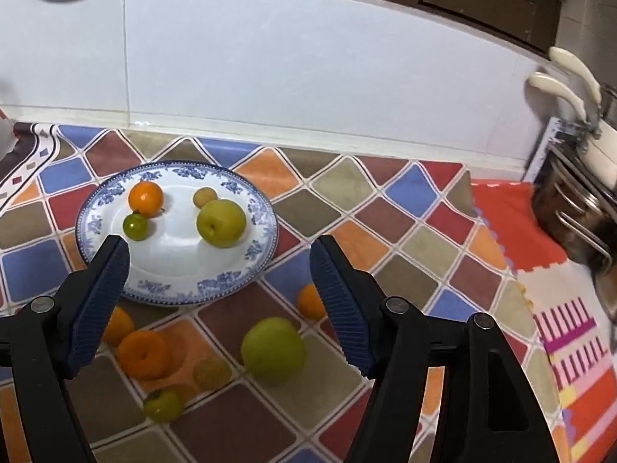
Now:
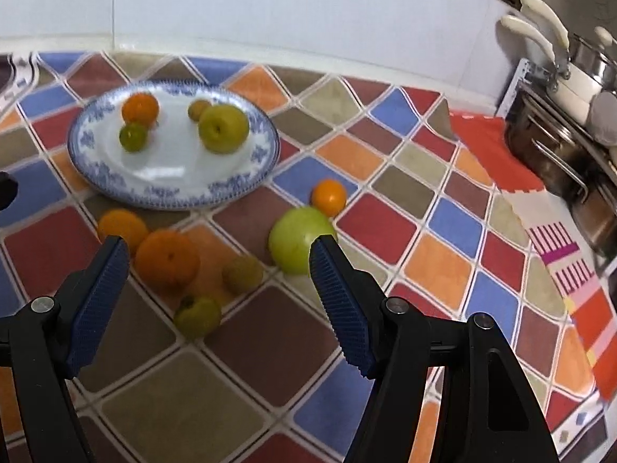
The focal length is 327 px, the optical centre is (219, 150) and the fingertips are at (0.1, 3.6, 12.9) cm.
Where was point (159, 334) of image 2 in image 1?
[131, 412]
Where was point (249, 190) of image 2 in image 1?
[238, 288]
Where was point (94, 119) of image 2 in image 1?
[104, 202]
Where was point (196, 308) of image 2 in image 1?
[161, 400]
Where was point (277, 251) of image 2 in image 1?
[246, 356]
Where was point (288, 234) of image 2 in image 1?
[257, 343]
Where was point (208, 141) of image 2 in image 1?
[204, 236]
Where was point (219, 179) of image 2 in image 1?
[210, 277]
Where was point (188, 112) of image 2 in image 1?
[193, 200]
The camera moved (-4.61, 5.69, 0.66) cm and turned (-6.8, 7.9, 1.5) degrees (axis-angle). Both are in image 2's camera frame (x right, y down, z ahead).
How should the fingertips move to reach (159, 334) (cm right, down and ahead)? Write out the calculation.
Same point in image 1: (131, 412)
Lens distortion: too large to triangulate
Estimated depth ≈ 18.0 cm
Right of the camera ≈ -3.8 cm
Down from the camera ≈ 11.6 cm
Offset = (right, down, depth) - fingertips = (-3.8, 11.6, 18.0) - (0.1, 3.6, 12.9) = (-3.9, 8.0, 5.1) cm
Would closing now pinch that exact spot? no
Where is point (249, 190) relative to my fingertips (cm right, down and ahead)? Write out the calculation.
Same point in image 1: (238, 288)
Lens distortion: too large to triangulate
Estimated depth ≈ 27.6 cm
Right of the camera = (x - centre x) × depth / focal length = (249 - 219) × 27.6 / 327 = 2.5 cm
Down from the camera = (y - centre y) × depth / focal length = (190 - 150) × 27.6 / 327 = 3.4 cm
Offset = (right, down, depth) - fingertips = (2.5, 3.4, 27.6) - (0.1, 3.6, 12.9) = (2.4, -0.2, 14.7) cm
Would closing now pinch that exact spot? no
